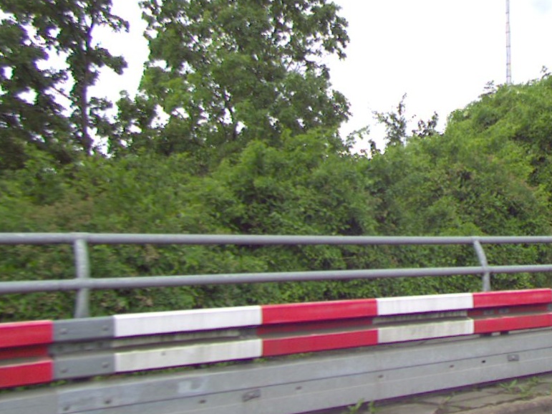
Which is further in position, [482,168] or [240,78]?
[240,78]

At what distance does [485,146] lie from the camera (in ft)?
40.3

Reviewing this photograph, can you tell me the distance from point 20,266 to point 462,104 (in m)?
14.4

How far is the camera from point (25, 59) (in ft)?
41.9

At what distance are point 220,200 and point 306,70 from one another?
1147 centimetres

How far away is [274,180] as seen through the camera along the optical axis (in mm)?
9189

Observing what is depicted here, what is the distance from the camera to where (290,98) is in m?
21.0

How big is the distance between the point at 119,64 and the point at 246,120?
3.72m

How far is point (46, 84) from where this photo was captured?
13486 millimetres

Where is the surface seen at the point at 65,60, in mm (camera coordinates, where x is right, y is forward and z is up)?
(-3876, 14260, 2654)

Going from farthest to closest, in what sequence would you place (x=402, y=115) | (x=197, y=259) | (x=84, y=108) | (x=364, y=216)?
(x=402, y=115)
(x=84, y=108)
(x=364, y=216)
(x=197, y=259)

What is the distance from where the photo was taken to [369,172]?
31.4ft

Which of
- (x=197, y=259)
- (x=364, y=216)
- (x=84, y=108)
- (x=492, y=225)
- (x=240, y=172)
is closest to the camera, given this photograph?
(x=197, y=259)

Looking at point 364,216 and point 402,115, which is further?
point 402,115

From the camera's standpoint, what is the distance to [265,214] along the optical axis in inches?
345

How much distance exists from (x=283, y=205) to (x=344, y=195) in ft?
2.47

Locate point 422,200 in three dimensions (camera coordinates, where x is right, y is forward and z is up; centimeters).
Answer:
(248, 1176, 10)

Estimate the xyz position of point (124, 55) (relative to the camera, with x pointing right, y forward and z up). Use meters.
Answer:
(-3.15, 16.00, 3.12)

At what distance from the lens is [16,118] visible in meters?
14.3

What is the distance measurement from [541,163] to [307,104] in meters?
8.26

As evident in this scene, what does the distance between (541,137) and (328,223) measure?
26.3 ft

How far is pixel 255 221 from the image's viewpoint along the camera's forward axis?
879cm

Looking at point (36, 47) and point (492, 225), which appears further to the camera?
point (36, 47)
